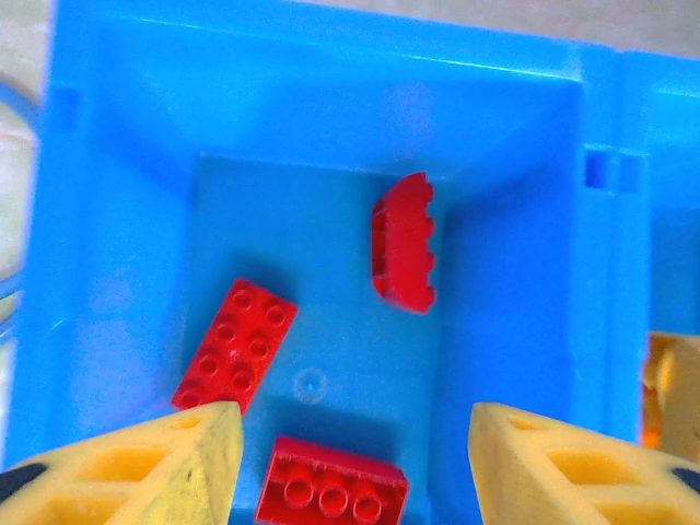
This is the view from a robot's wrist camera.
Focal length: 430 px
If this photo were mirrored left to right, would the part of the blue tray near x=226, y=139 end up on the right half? Yes.
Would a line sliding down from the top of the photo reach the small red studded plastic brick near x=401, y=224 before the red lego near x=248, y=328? Yes.
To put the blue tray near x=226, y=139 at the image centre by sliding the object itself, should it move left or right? Right.
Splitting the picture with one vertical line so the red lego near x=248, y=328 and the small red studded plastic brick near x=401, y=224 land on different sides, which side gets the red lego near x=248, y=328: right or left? Left.
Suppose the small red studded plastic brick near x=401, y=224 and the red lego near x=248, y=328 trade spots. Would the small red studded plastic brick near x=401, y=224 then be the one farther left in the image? Yes.
